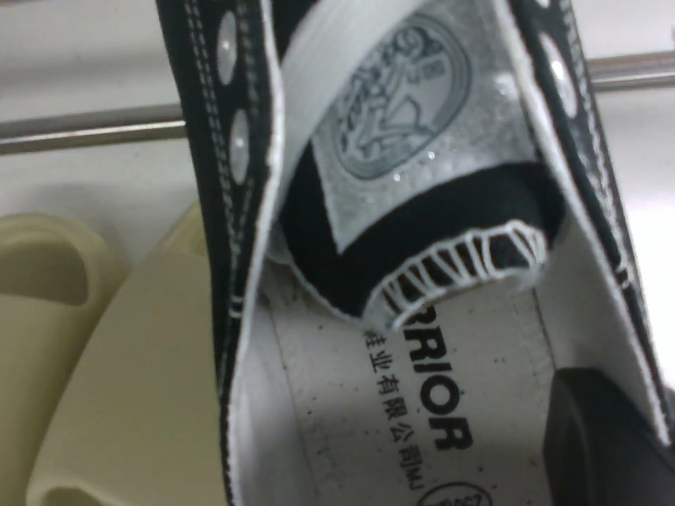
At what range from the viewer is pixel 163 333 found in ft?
0.682

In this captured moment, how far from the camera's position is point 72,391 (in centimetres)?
20.3

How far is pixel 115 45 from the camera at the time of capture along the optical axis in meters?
0.286

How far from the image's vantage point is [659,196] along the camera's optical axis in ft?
0.810

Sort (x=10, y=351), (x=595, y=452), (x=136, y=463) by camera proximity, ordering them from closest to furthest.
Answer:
(x=595, y=452), (x=136, y=463), (x=10, y=351)

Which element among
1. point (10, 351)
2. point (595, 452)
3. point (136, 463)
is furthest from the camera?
point (10, 351)

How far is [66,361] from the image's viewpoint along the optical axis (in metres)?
0.239

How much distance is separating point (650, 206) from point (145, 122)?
0.205 meters

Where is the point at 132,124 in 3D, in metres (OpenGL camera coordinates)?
(-0.086, 0.054, -0.269)

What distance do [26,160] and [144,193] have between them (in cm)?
6.1

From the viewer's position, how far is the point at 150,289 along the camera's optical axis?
0.219 meters

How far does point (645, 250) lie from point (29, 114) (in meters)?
0.267

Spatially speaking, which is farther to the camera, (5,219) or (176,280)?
(5,219)

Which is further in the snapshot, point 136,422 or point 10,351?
point 10,351

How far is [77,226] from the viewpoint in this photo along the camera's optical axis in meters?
0.269

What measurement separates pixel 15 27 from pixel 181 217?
131 millimetres

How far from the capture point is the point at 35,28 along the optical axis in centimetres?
29.4

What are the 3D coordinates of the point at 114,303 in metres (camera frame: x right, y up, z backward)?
(-0.076, -0.017, -0.218)

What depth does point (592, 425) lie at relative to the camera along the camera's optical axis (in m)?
0.093

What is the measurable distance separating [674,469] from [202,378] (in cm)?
14.6

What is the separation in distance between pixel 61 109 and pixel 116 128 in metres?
0.035

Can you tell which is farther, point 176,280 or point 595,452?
point 176,280

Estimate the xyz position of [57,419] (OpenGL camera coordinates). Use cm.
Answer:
(-8.8, -5.2, -19.9)
